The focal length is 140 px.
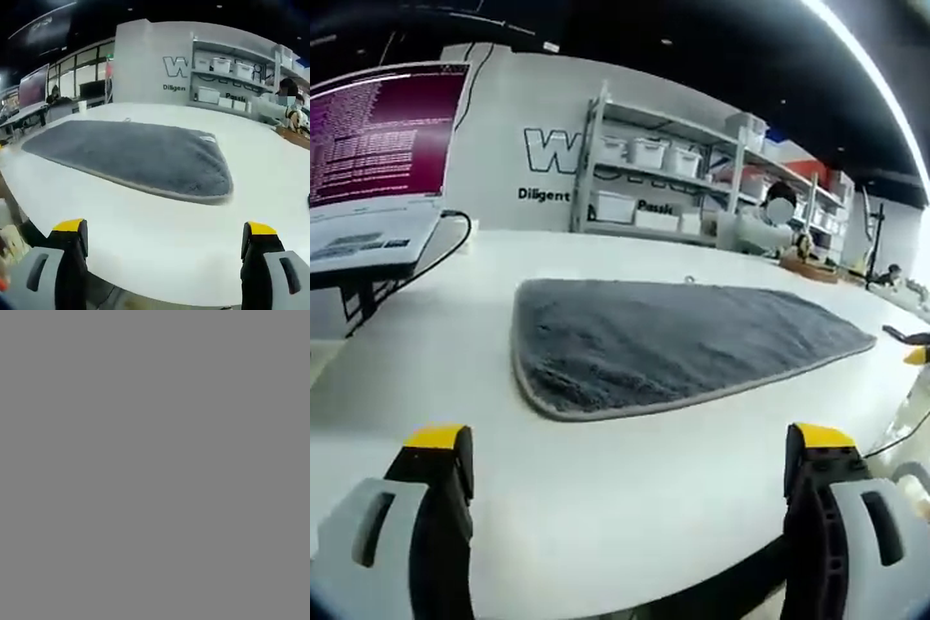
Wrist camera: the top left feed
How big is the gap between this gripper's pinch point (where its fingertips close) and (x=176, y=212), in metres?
0.051

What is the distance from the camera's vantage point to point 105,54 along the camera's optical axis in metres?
2.873

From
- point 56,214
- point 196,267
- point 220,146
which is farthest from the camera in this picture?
point 220,146

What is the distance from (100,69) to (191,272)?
429.8cm

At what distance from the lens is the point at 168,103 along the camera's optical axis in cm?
271.8

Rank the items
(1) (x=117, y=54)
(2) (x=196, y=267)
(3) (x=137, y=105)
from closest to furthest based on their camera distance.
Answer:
1. (2) (x=196, y=267)
2. (3) (x=137, y=105)
3. (1) (x=117, y=54)

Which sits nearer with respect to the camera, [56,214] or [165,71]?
[56,214]

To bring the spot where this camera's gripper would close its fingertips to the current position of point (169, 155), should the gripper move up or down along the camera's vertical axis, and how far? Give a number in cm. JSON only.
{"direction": "up", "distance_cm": 5.9}

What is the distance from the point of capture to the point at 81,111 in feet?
2.886

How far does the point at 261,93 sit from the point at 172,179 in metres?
3.074

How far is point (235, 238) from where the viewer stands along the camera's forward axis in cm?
12.5

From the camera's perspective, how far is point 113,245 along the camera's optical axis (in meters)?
0.125

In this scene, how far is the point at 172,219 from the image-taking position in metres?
0.161

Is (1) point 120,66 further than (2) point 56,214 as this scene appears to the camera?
Yes

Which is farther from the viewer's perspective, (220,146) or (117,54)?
(117,54)

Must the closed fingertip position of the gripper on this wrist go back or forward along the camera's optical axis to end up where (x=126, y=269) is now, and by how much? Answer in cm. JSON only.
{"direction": "back", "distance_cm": 2.5}

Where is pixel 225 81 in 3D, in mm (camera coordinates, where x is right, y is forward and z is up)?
(1371, 2155, 1470)

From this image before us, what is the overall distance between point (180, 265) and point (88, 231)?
115 millimetres

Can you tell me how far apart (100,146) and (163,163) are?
17.5 centimetres

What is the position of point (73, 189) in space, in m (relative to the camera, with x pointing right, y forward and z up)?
(-0.142, 0.201, -0.058)

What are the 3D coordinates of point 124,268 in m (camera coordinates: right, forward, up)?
(-0.032, 0.100, -0.114)

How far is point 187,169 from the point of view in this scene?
0.834 ft

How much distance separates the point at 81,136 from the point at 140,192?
336mm

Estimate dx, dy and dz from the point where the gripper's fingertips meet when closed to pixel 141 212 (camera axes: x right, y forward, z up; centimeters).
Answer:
(-3.5, 4.6, -1.6)

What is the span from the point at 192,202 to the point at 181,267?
0.100m

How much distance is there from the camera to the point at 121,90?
2.769 m

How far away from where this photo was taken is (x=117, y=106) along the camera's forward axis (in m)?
1.045
